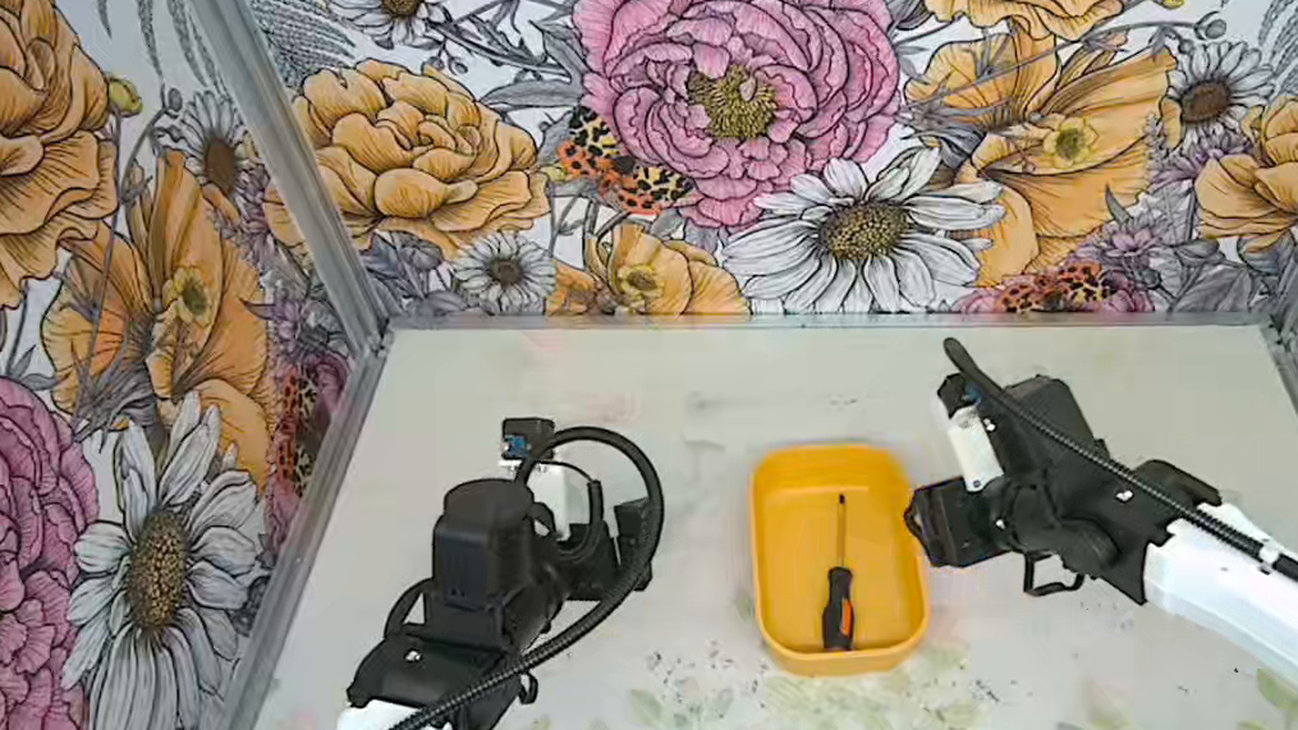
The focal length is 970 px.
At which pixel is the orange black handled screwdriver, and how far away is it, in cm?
(840, 618), 94.0 cm
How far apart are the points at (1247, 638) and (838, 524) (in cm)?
52.9
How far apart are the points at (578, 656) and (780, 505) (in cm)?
26.2
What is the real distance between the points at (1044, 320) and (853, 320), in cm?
25.5
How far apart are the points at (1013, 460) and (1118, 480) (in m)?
0.116
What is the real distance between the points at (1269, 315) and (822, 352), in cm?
60.0
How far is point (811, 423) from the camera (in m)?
1.143
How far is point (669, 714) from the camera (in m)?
0.911
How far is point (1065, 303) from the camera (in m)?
1.279
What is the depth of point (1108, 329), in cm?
125.0
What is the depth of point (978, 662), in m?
0.943
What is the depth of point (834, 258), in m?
1.208
